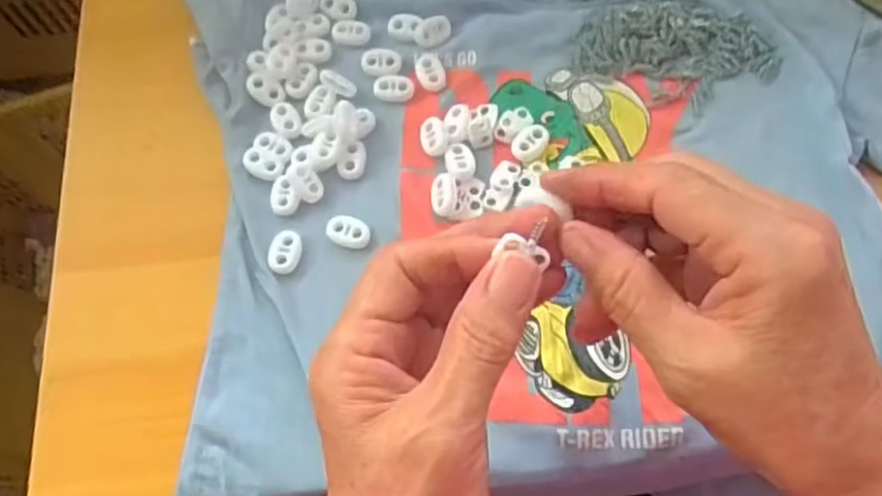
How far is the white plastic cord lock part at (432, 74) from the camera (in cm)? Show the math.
Endpoints: (431, 52), (431, 92)
Physical size ≈ 2.2 cm
Apparent size = 92 − 52 = 40 px
Focal length ≈ 680 px
Depth = focal length × physical size / apparent size = 680 × 2.2 / 40 = 37.4 cm
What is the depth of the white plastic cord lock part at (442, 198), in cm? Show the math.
Endpoints: (444, 172), (444, 218)
Physical size ≈ 2.3 cm
Apparent size = 218 − 172 = 46 px
Depth = focal length × physical size / apparent size = 680 × 2.3 / 46 = 34.0 cm
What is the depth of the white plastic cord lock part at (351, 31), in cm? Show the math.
Endpoints: (331, 33), (370, 33)
Physical size ≈ 2.3 cm
Apparent size = 370 − 331 = 39 px
Depth = focal length × physical size / apparent size = 680 × 2.3 / 39 = 40.1 cm
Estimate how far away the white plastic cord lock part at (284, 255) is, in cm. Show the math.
Endpoints: (285, 230), (285, 275)
Physical size ≈ 2.3 cm
Apparent size = 275 − 230 = 45 px
Depth = focal length × physical size / apparent size = 680 × 2.3 / 45 = 34.8 cm
